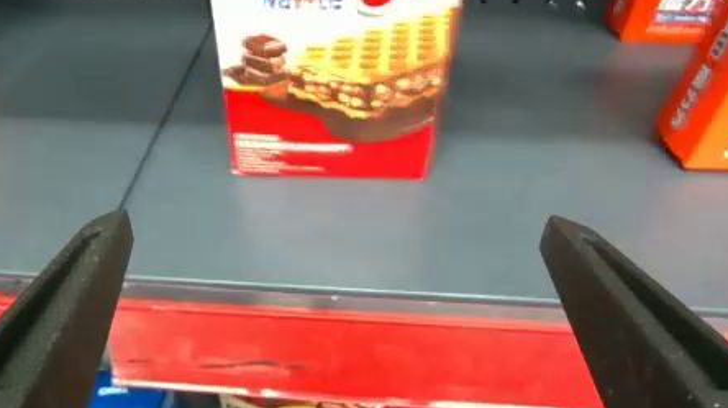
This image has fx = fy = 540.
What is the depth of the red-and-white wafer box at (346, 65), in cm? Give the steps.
Actual span ≈ 9.3 cm
Edges: (220, 65), (448, 65)
Span in the image = 448 - 220 = 228 px
Distance = focal length × actual span / span in the image = 540 × 9.3 / 228 = 22.0 cm
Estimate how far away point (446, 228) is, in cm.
23.9
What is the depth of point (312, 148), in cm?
25.1
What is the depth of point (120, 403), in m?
0.46
